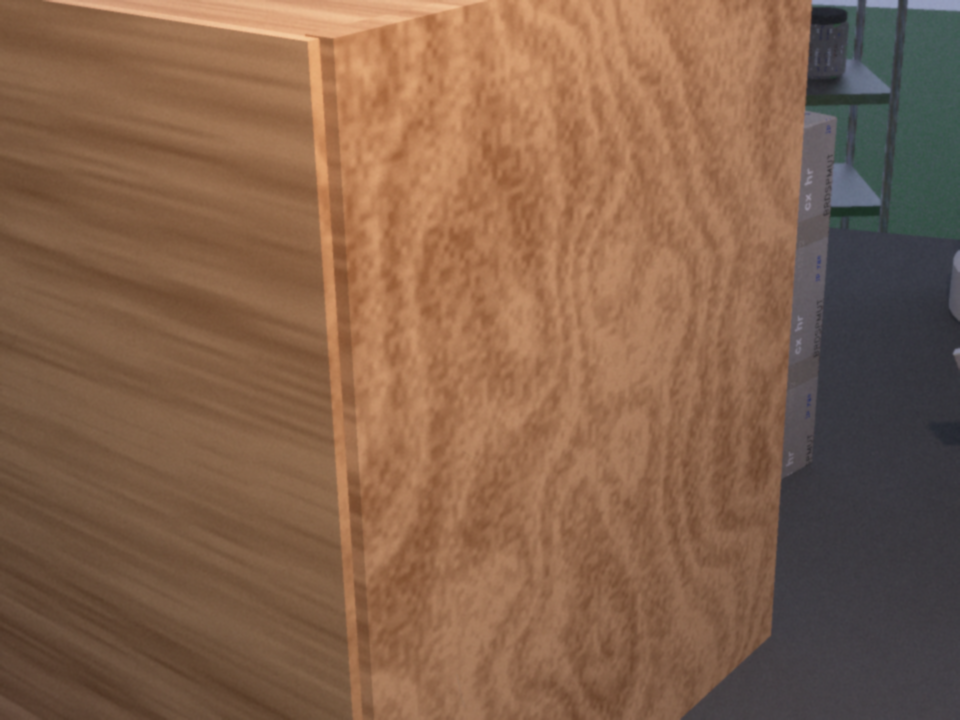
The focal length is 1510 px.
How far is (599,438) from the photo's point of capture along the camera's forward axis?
45.0 cm

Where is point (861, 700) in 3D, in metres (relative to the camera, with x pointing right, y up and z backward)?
(0.138, -0.123, -0.548)

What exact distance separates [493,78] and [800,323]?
0.342 meters

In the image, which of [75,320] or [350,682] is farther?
[75,320]

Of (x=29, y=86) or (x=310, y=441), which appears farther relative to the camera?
(x=29, y=86)

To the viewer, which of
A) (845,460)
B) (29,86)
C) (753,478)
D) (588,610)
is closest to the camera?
(29,86)

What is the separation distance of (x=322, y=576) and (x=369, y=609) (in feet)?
0.048

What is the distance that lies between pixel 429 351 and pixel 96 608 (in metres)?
0.154

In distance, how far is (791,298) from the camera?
53.1 centimetres

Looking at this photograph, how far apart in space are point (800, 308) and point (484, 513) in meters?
0.305

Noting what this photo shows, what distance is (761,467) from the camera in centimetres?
54.5

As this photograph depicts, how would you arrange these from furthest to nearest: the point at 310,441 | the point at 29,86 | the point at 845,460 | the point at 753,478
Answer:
the point at 845,460 → the point at 753,478 → the point at 29,86 → the point at 310,441

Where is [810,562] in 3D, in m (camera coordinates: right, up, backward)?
(0.139, -0.085, -0.637)

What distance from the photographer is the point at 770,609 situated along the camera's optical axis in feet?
1.908

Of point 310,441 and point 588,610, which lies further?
point 588,610

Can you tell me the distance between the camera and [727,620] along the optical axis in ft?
1.813

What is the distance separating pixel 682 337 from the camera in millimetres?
476

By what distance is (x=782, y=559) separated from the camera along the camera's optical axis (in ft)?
2.097

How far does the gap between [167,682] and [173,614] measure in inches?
1.06

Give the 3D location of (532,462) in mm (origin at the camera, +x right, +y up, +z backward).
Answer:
(15, -29, -424)

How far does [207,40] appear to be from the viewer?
0.344m

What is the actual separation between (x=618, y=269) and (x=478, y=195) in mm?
74

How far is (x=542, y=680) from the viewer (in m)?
0.457
